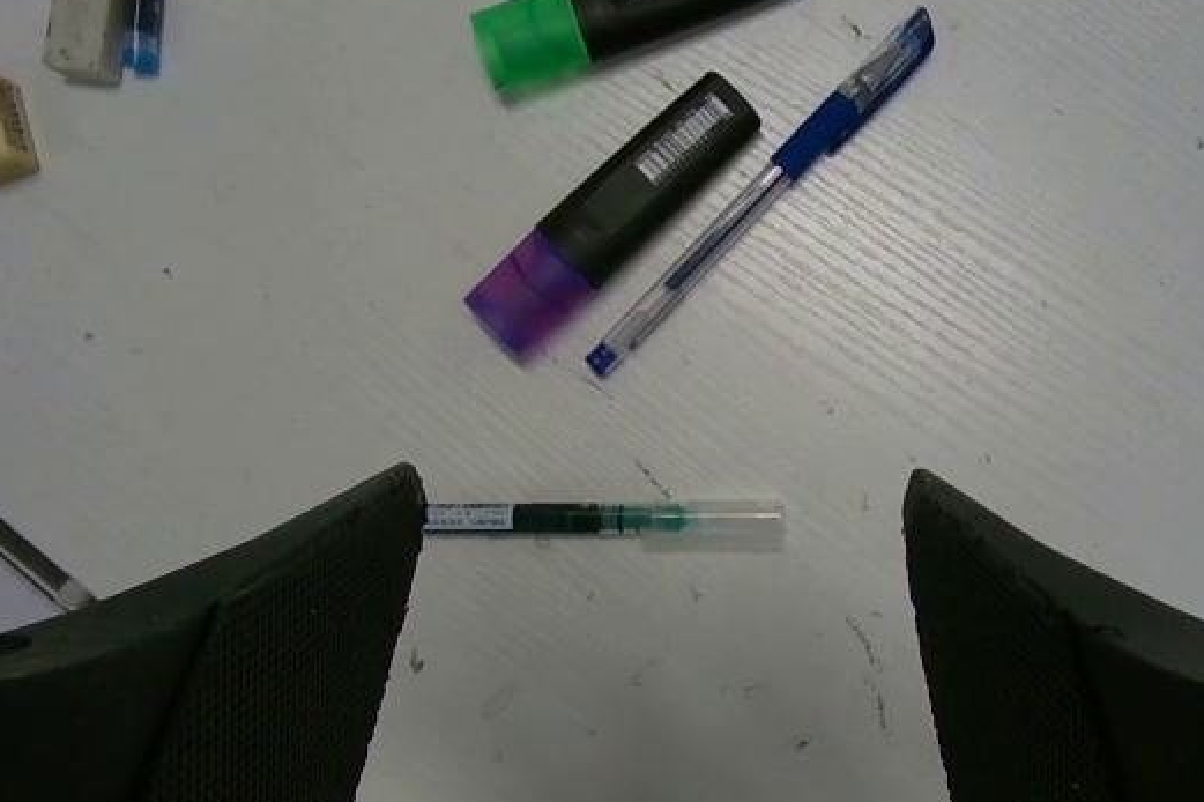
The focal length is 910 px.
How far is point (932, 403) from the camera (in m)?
0.28
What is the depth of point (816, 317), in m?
0.28
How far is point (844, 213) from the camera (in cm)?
28.0
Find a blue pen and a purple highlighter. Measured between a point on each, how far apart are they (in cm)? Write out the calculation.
Blue pen: at (907, 49), depth ~ 27.5 cm
Purple highlighter: at (576, 248), depth ~ 27.1 cm
Difference across the image ~ 11.7 cm
Depth difference = 27.5 - 27.1 = 0.4 cm
Distance = sqrt(difference across the image**2 + depth difference**2) = sqrt(11.7**2 + 0.4**2) = 11.7 cm
